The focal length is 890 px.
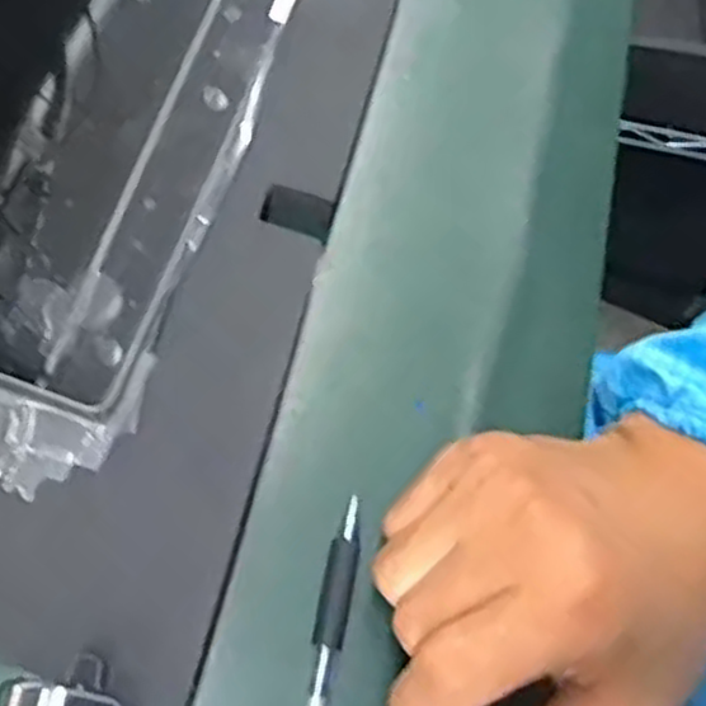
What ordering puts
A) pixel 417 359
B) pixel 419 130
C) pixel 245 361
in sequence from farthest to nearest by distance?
pixel 419 130 → pixel 417 359 → pixel 245 361

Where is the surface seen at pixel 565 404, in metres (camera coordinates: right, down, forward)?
(0.082, 0.018, 0.384)

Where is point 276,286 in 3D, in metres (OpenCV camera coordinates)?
(-0.031, -0.027, 0.344)

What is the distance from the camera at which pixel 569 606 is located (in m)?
0.28

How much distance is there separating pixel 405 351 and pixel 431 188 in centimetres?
8.3

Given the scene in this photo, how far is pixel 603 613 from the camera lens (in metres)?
0.28

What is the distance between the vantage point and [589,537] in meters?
0.30

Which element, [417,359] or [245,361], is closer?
[245,361]

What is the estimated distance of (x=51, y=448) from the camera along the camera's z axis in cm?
31.1

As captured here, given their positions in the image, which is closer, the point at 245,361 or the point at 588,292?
the point at 245,361

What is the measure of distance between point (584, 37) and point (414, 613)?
312mm

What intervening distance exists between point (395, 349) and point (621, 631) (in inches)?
5.43

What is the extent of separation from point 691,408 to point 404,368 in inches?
4.10

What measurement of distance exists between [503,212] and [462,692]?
21.7 centimetres

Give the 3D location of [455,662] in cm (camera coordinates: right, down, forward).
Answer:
(2.7, 8.6, 27.9)

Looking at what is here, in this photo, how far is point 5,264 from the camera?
790 mm

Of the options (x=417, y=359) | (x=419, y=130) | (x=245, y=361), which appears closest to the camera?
(x=245, y=361)

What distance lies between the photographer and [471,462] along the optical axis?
1.057 ft

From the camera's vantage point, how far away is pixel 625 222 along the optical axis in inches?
39.39

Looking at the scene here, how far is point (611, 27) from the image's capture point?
1.568ft

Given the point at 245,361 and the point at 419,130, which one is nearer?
the point at 245,361

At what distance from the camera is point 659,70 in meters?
0.62
